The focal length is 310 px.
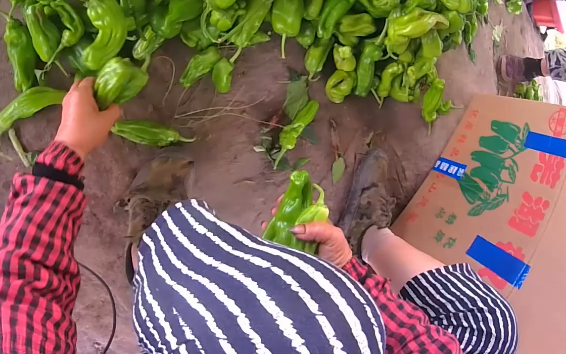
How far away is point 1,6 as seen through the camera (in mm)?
287

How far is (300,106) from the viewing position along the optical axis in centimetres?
56.5

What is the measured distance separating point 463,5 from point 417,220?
0.461 m

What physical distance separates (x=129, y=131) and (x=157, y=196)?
0.112 metres

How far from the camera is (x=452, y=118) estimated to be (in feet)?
2.407

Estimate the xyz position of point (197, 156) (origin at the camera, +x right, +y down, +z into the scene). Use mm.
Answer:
(-144, -35, 512)

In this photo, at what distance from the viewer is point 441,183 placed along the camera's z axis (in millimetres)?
679

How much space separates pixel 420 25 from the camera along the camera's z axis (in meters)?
0.428

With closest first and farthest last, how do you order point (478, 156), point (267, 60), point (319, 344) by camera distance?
point (319, 344)
point (267, 60)
point (478, 156)

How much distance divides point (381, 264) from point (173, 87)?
493 millimetres

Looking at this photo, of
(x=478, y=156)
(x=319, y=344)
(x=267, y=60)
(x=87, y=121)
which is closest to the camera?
(x=319, y=344)

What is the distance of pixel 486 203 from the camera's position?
1.834 ft

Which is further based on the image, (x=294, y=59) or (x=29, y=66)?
(x=294, y=59)

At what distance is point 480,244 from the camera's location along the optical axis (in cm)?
51.4

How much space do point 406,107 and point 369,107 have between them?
98mm

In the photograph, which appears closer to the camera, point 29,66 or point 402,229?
point 29,66

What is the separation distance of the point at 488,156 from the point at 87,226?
83.3cm

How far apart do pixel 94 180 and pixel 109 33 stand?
9.17 inches

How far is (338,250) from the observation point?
1.148 feet

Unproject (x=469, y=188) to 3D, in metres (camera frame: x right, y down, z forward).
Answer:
(0.427, 0.034, 0.608)

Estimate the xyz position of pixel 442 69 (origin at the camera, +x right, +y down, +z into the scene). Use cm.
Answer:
(42.3, -25.2, 68.6)

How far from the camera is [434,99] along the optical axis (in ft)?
2.061
